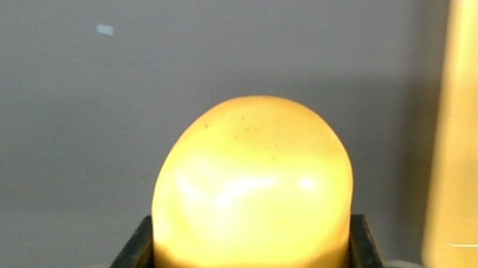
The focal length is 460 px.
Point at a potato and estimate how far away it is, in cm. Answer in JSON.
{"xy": [255, 221], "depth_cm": 13.3}
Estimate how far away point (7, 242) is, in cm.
36.1
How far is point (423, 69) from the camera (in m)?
0.347
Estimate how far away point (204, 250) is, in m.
0.135
